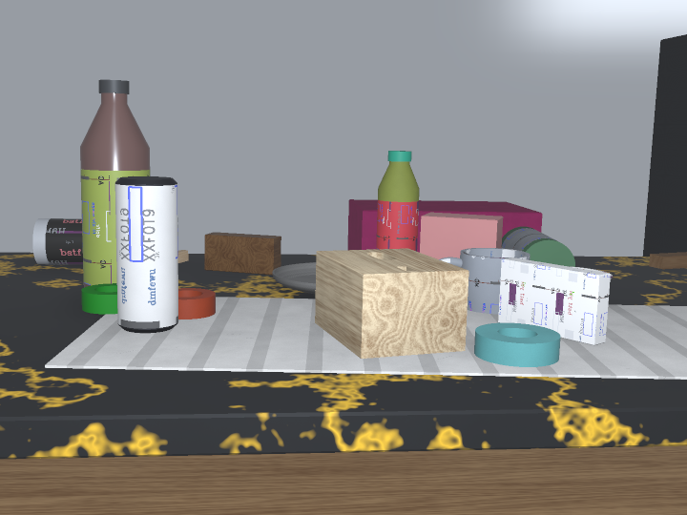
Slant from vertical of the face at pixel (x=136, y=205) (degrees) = 0
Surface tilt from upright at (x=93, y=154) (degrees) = 0
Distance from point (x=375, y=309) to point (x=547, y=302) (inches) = 7.2
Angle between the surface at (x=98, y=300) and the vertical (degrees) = 0
